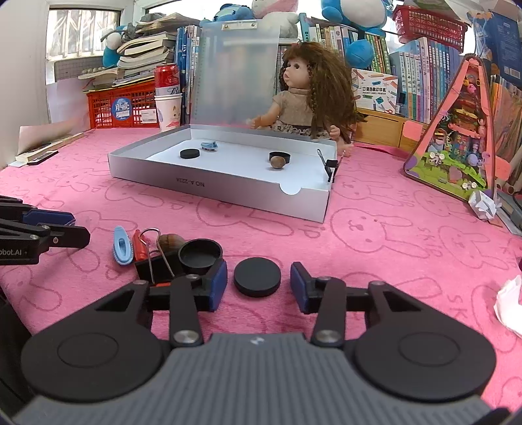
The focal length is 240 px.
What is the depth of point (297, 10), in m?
0.528
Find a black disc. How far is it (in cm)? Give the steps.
Position in the image: (256, 276)
Endpoints: (234, 277), (280, 277)
Apparent size = 280 − 234 = 46 px
Physical size ≈ 3.0 cm
Depth = focal length × physical size ÷ apparent size = 240 × 3.0 ÷ 46 = 15.7 cm
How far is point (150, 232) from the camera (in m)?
0.211
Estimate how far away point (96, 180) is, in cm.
30.6
